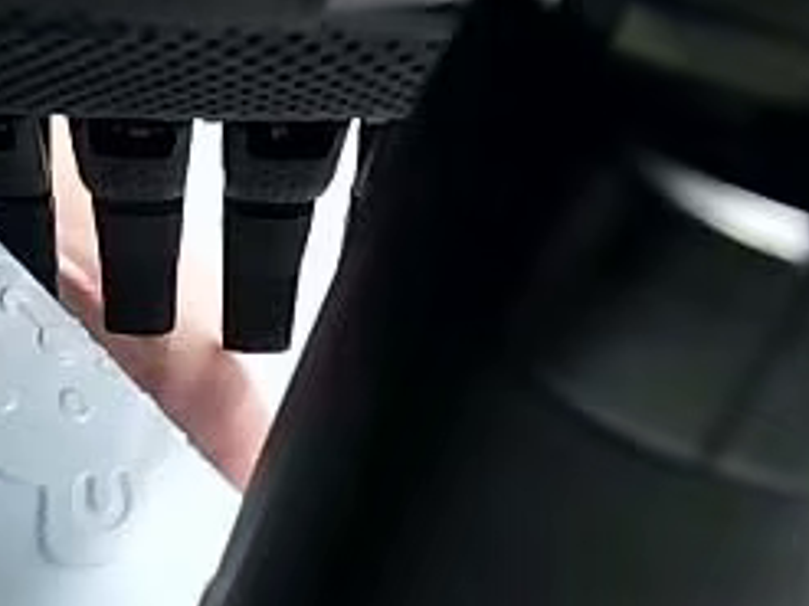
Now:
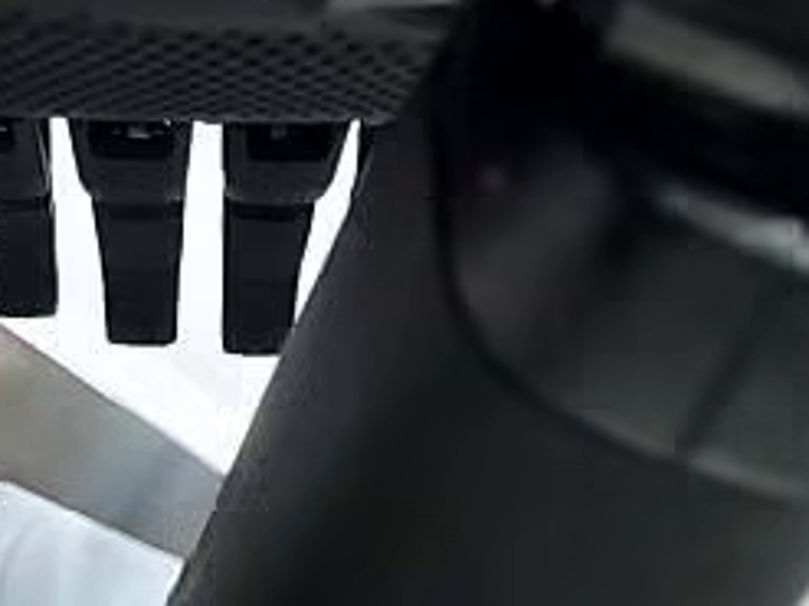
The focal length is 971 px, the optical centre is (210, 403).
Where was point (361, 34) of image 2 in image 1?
on the gripper
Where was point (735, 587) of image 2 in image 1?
on the gripper
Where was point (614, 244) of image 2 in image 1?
on the gripper
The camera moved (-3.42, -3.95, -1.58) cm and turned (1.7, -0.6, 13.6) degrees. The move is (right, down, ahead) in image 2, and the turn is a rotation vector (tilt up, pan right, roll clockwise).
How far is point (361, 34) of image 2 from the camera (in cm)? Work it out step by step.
Same point in image 1: it moves with the camera, so can't triangulate
Depth by eye ≈ 6.8 cm
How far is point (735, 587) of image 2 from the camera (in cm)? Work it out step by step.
Same point in image 1: it moves with the camera, so can't triangulate
Depth by eye ≈ 4.8 cm
